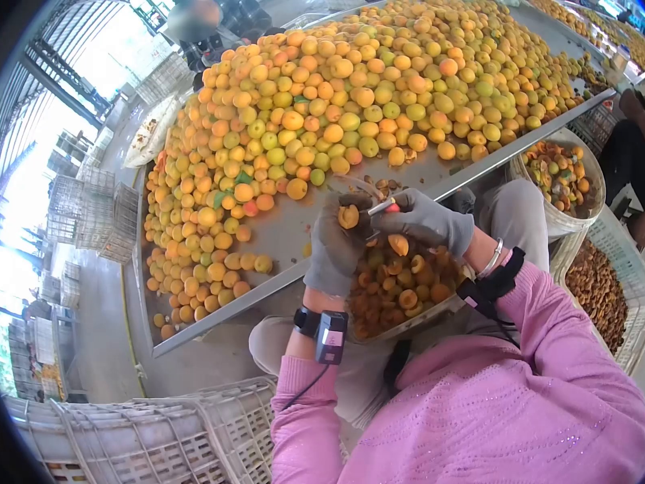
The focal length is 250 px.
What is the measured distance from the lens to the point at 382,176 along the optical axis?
0.506 meters

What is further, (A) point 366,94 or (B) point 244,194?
(B) point 244,194

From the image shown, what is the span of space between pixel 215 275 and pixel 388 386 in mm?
415

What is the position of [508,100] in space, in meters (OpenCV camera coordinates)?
(0.414, -0.328, 0.373)

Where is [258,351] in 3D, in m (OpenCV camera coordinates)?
(-0.115, 0.188, 0.391)

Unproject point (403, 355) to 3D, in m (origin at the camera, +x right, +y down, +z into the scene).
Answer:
(0.154, 0.222, 0.428)

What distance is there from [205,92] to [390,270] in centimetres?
66.2

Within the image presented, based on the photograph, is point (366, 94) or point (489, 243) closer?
point (489, 243)

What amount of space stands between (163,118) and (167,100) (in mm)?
195

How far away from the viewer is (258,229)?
0.598 meters

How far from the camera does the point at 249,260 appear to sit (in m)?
0.517

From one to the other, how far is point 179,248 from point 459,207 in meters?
0.892

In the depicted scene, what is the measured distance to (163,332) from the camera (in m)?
0.538

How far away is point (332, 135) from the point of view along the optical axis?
510 millimetres

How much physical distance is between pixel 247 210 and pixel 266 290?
0.672ft

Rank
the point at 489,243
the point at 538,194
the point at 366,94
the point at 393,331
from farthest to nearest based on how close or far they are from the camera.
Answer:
the point at 393,331, the point at 366,94, the point at 538,194, the point at 489,243

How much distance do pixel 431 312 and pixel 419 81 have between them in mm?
523

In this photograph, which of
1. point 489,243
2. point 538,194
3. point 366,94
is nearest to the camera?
point 489,243

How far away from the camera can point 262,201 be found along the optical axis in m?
0.552

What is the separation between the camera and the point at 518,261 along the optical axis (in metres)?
0.268

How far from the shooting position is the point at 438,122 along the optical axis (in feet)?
1.455

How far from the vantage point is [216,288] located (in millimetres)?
521

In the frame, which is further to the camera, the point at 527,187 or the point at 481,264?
the point at 527,187
